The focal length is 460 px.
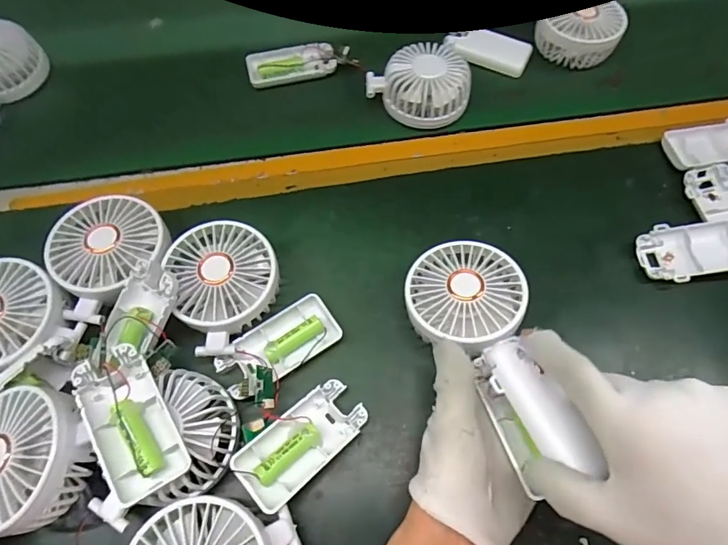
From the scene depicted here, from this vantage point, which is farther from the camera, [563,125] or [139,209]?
[563,125]

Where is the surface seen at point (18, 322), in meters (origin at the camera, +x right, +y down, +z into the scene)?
(-0.260, 0.038, 0.344)

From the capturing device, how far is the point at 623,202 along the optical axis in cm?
42.5

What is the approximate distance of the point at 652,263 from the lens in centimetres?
39.8

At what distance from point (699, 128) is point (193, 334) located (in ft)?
1.669

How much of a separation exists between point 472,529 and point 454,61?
16.18 inches

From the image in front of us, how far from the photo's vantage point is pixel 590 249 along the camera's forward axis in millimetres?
400

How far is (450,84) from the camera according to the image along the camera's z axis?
17.26 inches

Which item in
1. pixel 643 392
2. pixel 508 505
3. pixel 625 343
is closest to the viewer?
pixel 643 392

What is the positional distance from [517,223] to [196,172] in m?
0.308

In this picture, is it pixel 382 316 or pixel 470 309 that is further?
pixel 382 316

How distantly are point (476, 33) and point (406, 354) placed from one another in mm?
381

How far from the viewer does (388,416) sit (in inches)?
13.65

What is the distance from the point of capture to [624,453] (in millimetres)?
225

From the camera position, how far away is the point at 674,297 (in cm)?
38.7

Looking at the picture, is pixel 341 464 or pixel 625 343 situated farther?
pixel 625 343

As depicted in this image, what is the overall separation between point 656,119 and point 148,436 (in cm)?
52.3

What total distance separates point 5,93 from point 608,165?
24.27 inches

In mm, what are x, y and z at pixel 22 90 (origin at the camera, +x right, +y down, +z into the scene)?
(-363, -193, 484)

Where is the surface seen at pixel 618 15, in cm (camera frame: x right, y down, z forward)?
(27.1, -27.4, 48.5)

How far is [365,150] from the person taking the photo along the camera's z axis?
44.7cm

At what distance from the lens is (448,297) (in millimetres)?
336

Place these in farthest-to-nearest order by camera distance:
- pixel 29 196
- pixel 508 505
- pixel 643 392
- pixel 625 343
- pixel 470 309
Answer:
pixel 29 196 > pixel 625 343 > pixel 470 309 > pixel 508 505 > pixel 643 392
